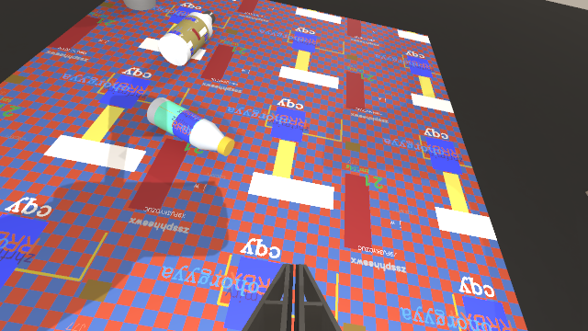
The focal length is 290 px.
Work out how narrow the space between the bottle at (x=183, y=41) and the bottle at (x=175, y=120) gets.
13.9 cm

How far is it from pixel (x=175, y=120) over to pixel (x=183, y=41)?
21.5 cm

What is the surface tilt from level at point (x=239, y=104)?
0 degrees

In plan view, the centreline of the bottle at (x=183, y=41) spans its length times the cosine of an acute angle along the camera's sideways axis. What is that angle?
75 degrees

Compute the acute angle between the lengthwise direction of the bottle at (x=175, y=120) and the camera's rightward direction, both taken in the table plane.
28 degrees

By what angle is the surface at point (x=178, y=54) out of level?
90 degrees

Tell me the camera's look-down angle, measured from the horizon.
51 degrees

